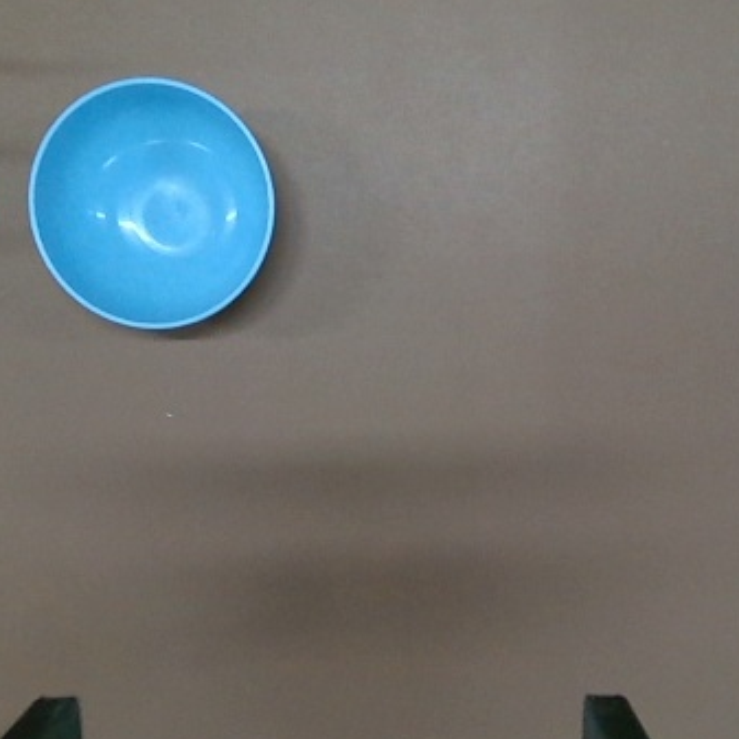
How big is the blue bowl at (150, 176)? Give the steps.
Actual span ≈ 13.6 cm
Edges: (151, 77), (151, 327)
Span in the image = 327 - 77 = 250 px
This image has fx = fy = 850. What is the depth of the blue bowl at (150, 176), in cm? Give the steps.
Distance from the camera = focal length × actual span / span in the image = 850 × 13.6 / 250 = 46.2 cm
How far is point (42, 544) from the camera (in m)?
0.543
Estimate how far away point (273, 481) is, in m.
0.537
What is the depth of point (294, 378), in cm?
52.8
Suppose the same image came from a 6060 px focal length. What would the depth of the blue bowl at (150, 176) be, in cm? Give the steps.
Distance from the camera = focal length × actual span / span in the image = 6060 × 13.6 / 250 = 329.7 cm
